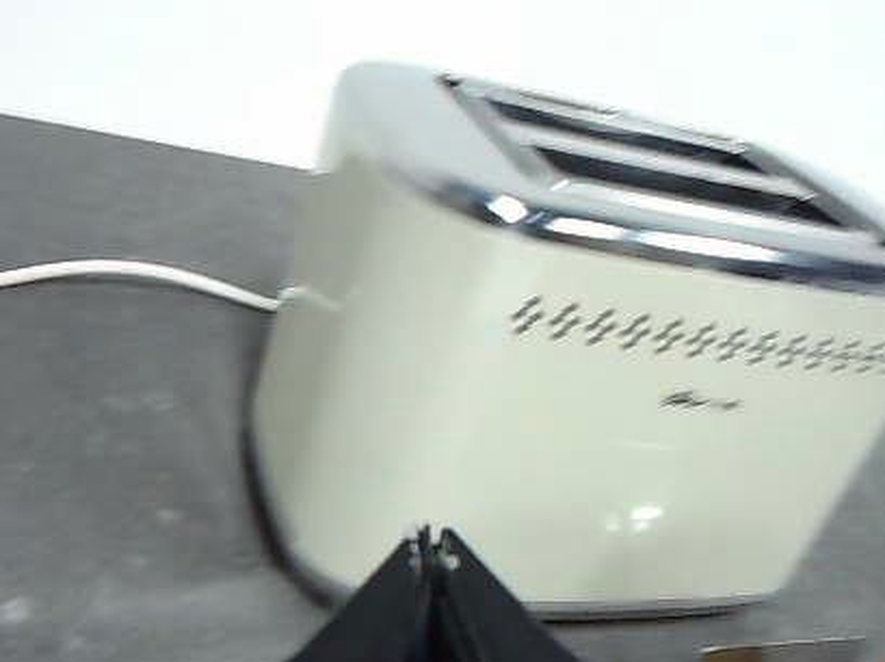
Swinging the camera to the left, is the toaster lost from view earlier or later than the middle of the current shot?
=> earlier
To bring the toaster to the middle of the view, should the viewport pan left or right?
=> right
